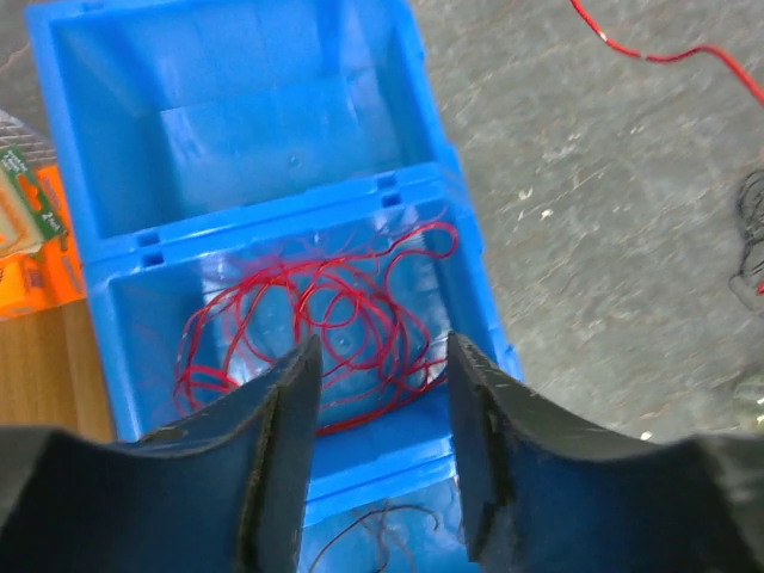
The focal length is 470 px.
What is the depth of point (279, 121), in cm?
38.0
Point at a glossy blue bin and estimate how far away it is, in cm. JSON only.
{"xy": [205, 116], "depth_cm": 37.3}
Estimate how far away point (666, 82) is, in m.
0.43
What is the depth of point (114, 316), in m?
0.24
